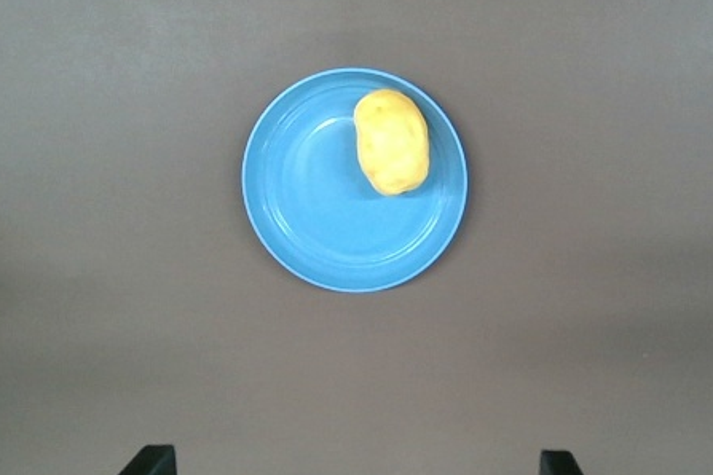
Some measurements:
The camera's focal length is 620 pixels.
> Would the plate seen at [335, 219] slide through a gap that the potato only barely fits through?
no
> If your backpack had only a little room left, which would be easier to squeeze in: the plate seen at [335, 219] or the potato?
the potato
